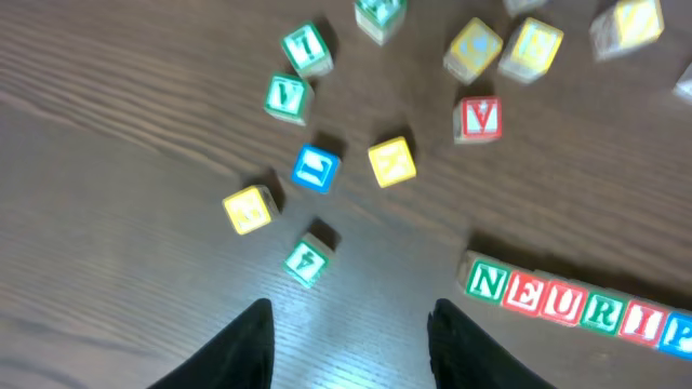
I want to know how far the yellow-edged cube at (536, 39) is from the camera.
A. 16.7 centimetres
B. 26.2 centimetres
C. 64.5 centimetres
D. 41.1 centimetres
B
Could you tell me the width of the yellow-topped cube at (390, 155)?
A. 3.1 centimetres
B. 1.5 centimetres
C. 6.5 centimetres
A
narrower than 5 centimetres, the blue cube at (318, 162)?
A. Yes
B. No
A
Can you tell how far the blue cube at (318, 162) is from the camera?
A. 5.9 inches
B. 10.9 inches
B
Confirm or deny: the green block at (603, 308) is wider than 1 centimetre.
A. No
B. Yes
B
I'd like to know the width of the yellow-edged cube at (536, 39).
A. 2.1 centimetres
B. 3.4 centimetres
B
